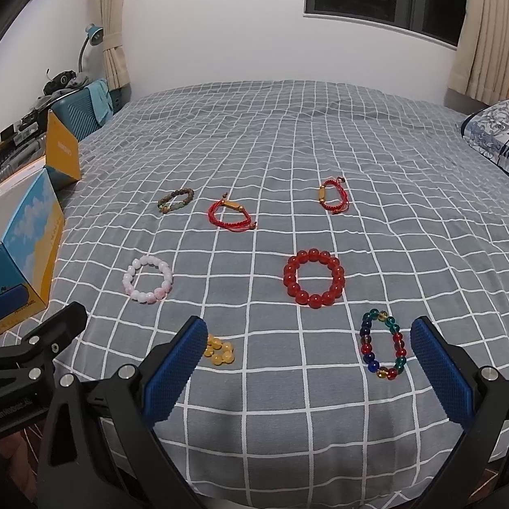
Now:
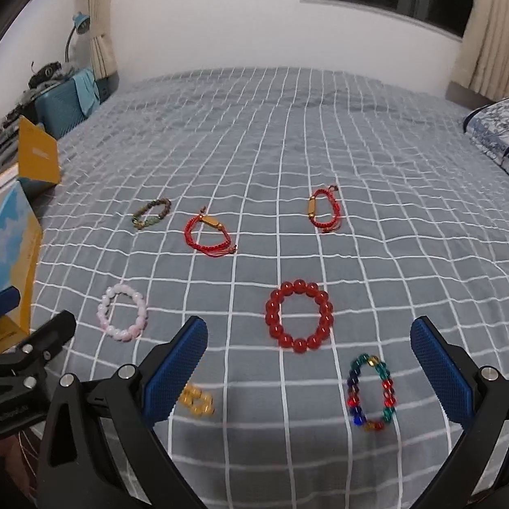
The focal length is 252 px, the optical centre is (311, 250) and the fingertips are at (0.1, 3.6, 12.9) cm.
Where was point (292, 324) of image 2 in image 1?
[308, 284]
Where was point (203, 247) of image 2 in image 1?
[226, 224]
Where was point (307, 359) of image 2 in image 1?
[322, 312]
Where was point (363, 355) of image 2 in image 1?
[373, 310]
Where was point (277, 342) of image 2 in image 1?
[294, 299]
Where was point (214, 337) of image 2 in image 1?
[237, 295]
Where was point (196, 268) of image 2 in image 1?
[220, 241]
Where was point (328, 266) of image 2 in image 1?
[338, 239]
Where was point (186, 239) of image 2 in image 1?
[210, 219]
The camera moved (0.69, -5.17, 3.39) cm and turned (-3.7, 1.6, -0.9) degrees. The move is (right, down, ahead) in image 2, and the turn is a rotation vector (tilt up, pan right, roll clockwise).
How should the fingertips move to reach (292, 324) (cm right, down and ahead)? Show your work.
Match in image 1: (308, 284)
Lens distortion: small
Corrected for the turn = (308, 284) rotated by (3.7, -1.6, 0.9) degrees = (301, 267)
Parallax in y = 267 - 324 = -57 px
Pixels from centre = 267 - 250 = 17 px
Depth = (focal length × move down - pixels from centre × move ahead) / parallax = (252 × (-5.17) - 17 × 3.39) / (-57) = (-1302.84 - 57.63) / (-57) = -1360.47 / (-57) = 23.9 cm
Right of the camera ≈ -1.8 cm
Down from the camera ≈ 7.2 cm
From the fingertips = (right, down, depth) - fingertips = (-1.8, 7.2, 23.9) - (0.1, 3.6, 12.9) = (-1.9, 3.6, 11.0) cm
Between the fingers? no
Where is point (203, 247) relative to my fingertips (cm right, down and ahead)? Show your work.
Match in image 1: (226, 224)
Lens distortion: small
Corrected for the turn = (226, 224) rotated by (3.7, -1.6, 0.9) degrees = (218, 206)
Parallax in y = 206 - 247 = -41 px
Pixels from centre = 206 - 250 = -44 px
Depth = (focal length × move down - pixels from centre × move ahead) / parallax = (252 × (-5.17) - (-44) × 3.39) / (-41) = (-1302.84 - (-149.16)) / (-41) = -1153.68 / (-41) = 28.1 cm
Right of the camera ≈ -12.8 cm
Down from the camera ≈ -0.3 cm
From the fingertips = (right, down, depth) - fingertips = (-12.8, -0.3, 28.1) - (0.1, 3.6, 12.9) = (-12.9, -3.9, 15.2) cm
Between the fingers? no
